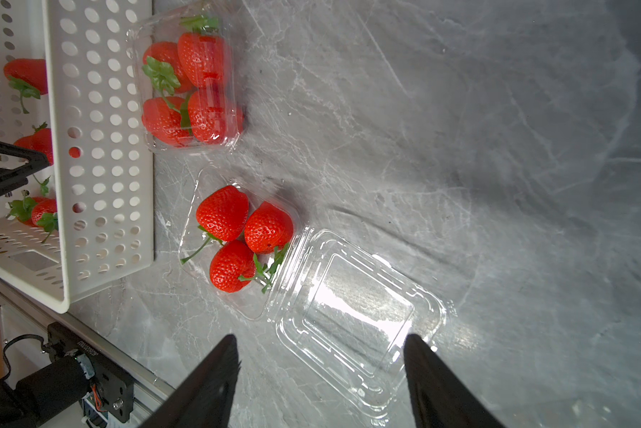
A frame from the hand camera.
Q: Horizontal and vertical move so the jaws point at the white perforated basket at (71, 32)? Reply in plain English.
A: Approximately 197 millimetres to the left and 120 millimetres up.
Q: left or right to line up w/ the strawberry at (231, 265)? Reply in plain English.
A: Should be left.
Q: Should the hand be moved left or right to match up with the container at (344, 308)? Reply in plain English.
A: Confirmed: right.
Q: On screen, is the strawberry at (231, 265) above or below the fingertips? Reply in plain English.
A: In the photo, the strawberry at (231, 265) is above the fingertips.
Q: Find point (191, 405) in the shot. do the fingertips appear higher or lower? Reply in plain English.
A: The fingertips are higher in the shot.
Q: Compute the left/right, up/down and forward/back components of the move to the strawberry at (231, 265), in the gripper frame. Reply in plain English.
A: The hand-frame displacement from the fingertips to the strawberry at (231, 265) is 77 millimetres to the left, 42 millimetres down and 99 millimetres forward.
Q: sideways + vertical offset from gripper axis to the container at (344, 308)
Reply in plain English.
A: The alignment correction needed for the container at (344, 308) in the tool frame is 18 millimetres to the right and 71 millimetres down.
